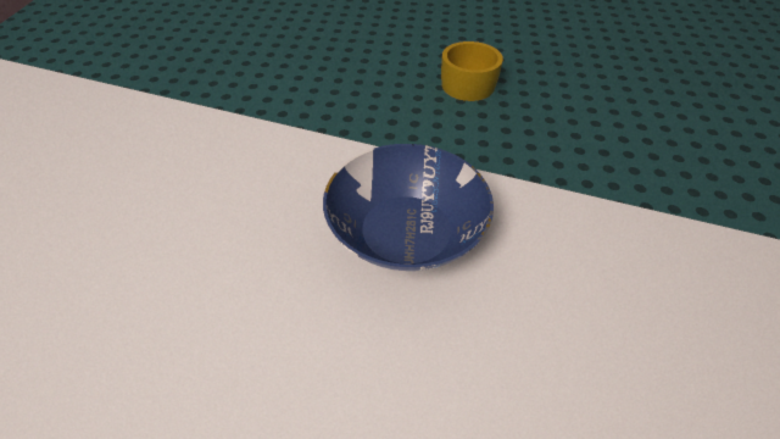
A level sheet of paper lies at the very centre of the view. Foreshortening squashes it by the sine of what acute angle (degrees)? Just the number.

48

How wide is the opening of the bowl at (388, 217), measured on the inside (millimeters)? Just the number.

87

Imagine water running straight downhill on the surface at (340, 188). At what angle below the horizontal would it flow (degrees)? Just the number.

59

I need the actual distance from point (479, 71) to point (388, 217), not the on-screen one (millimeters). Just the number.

144

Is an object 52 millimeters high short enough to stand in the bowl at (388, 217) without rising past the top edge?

No.

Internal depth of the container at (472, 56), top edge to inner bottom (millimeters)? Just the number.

23

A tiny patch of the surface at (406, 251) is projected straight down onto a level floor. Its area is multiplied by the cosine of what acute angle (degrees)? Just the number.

0

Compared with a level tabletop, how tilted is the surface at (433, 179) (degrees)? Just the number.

49

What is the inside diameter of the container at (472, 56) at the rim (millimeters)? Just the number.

38

